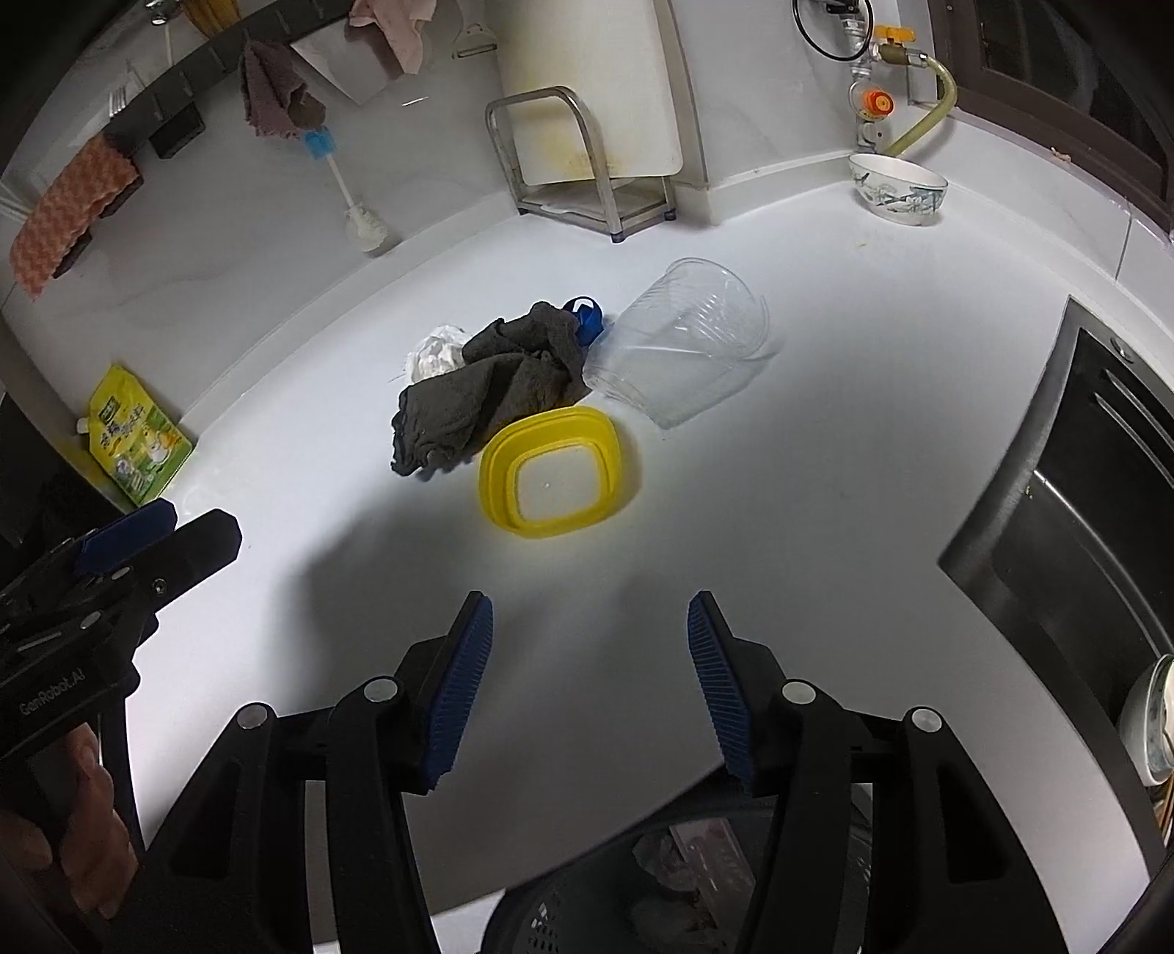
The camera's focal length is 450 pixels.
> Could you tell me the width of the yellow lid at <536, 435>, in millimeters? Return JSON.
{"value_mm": 75}
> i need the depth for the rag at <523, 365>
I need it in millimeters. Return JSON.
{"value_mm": 243}
